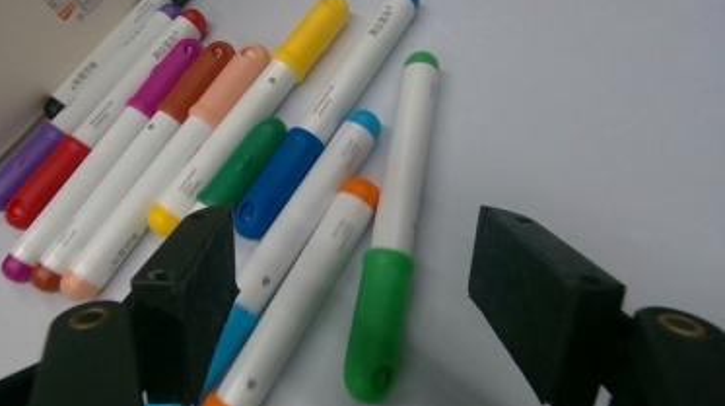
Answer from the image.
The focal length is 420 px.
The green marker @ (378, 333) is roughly 1.5 cm across.
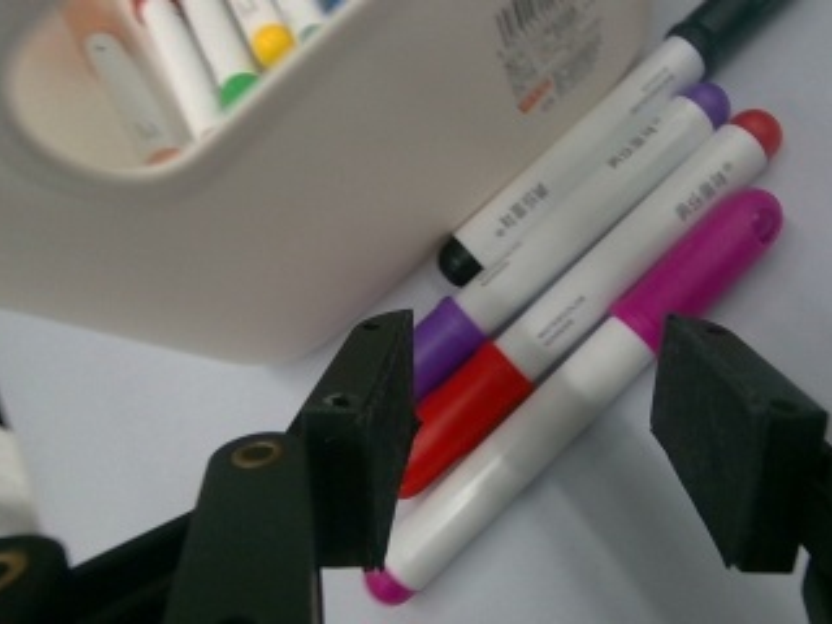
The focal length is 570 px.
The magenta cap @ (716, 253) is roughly 1.5 cm across.
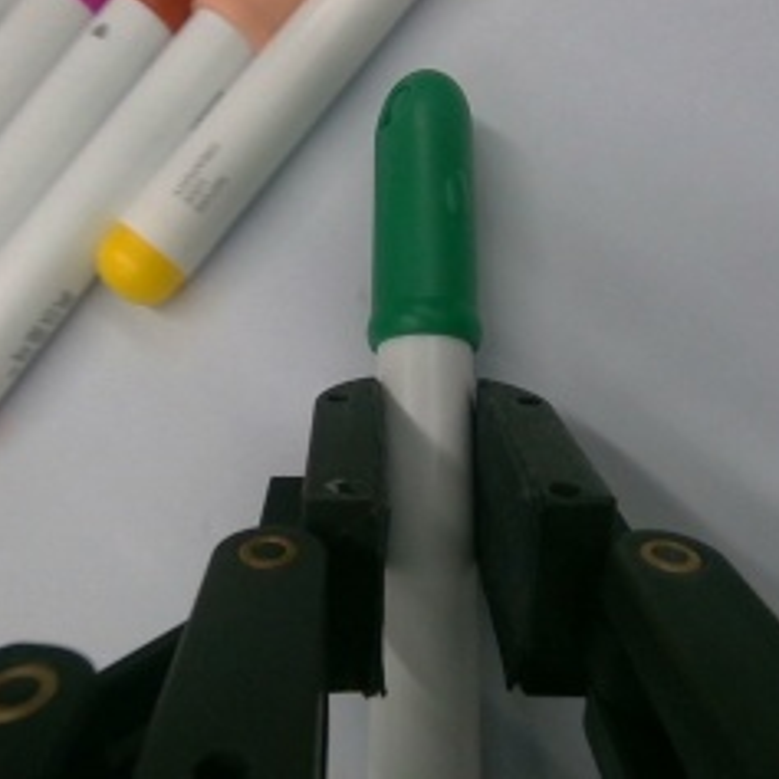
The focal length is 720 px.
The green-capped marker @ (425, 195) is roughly 1.3 cm across.
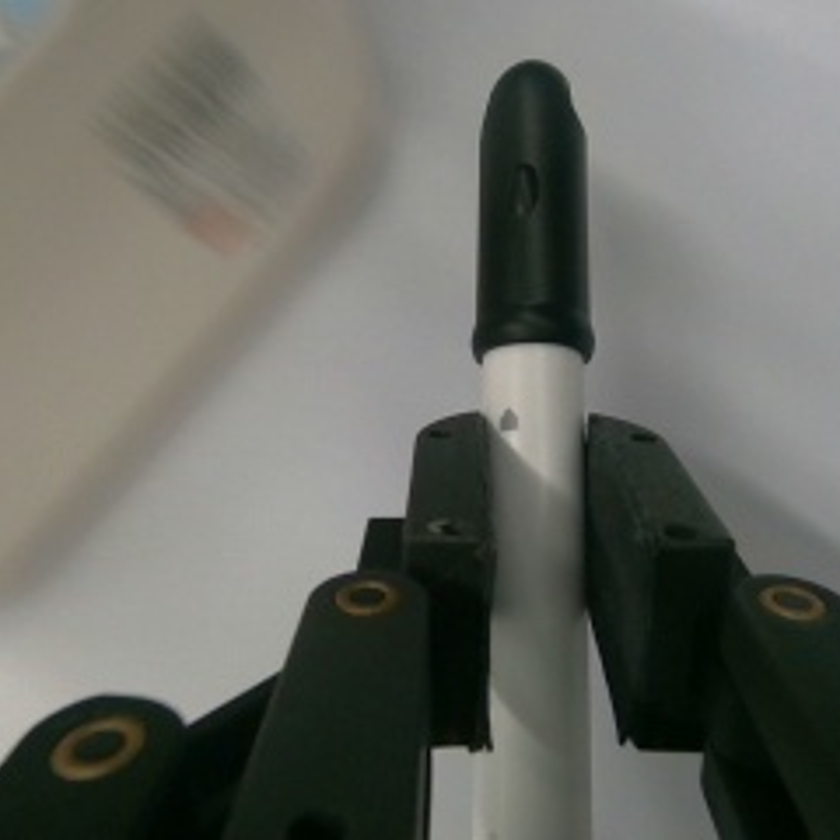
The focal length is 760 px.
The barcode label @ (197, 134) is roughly 2.5 cm across.
